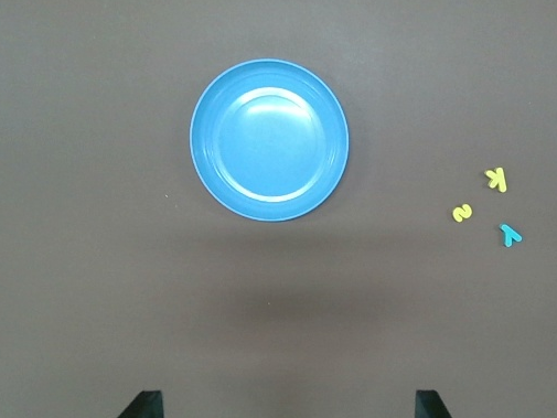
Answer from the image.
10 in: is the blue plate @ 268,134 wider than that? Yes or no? no
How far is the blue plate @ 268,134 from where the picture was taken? ~0.548 m
